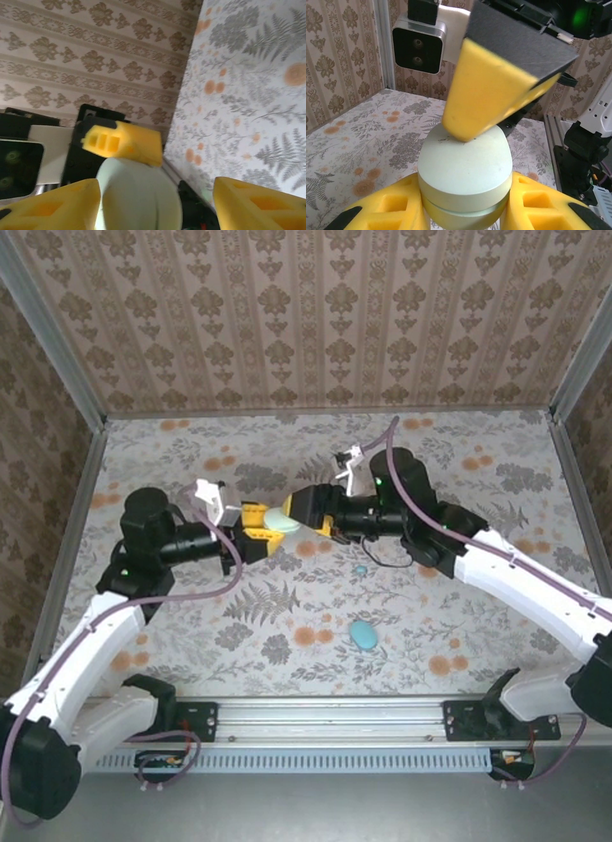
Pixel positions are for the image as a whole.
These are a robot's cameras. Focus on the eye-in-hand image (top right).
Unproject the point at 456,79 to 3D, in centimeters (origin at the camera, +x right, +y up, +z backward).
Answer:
(-0.2, 1.4, -7.5)

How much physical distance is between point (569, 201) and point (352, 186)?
18.21 inches

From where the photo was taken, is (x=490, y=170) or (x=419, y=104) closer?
(x=490, y=170)

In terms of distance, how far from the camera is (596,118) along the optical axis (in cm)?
40.3

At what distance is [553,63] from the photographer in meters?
0.076

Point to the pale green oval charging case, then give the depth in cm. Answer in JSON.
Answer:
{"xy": [466, 167], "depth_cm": 7.1}

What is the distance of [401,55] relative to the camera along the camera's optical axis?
0.535 ft

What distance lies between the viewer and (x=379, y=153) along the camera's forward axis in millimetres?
509

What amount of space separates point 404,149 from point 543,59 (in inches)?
20.03

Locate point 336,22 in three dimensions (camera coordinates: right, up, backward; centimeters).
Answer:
(-40.3, 30.1, -59.7)

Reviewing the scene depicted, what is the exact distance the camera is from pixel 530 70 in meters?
0.071

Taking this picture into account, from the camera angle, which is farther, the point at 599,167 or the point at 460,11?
the point at 599,167

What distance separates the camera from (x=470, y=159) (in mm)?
74

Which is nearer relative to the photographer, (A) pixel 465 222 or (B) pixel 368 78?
(A) pixel 465 222

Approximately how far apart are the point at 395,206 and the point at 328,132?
61.8 cm

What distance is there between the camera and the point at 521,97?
7.1 cm

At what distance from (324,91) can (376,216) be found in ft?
2.283

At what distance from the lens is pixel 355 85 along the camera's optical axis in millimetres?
729
